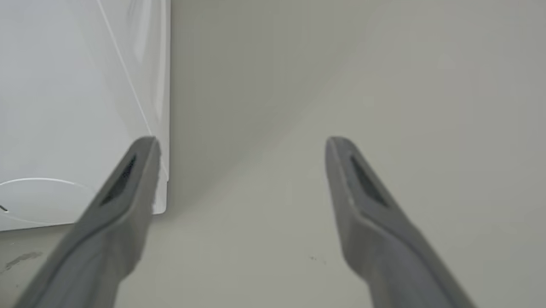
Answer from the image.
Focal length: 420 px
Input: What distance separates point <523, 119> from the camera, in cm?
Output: 59.4 cm
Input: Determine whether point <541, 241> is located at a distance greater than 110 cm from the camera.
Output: no
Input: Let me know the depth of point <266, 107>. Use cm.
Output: 61.5 cm
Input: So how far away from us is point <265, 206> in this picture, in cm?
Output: 52.6 cm
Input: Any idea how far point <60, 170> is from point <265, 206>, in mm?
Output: 244 mm
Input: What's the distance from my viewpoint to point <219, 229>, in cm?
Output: 50.9 cm
